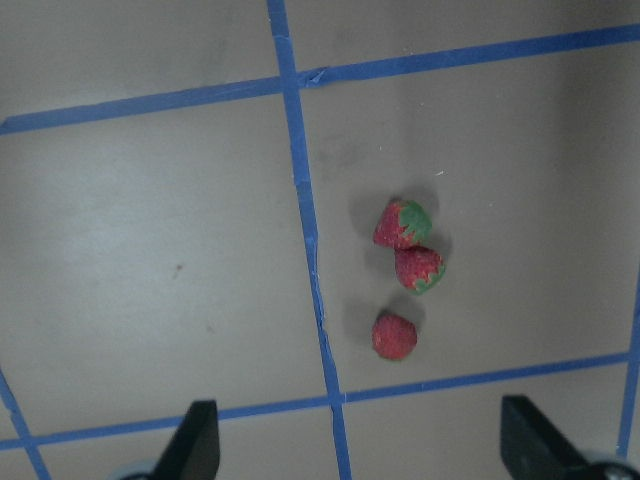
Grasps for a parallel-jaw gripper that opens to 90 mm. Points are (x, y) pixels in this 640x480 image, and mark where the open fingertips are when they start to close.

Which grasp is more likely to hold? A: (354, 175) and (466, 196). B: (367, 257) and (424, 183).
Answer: B

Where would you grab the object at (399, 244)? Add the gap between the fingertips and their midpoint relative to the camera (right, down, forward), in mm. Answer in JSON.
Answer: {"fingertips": [[384, 186], [407, 251]], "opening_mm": 49, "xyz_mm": [50, -15, 307]}

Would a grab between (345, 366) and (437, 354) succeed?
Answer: No

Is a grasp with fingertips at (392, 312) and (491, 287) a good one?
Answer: No

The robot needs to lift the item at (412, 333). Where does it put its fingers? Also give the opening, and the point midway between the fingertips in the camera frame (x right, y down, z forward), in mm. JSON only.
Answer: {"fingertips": [[355, 340], [426, 316]], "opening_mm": 54, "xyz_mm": [50, 63, 337]}

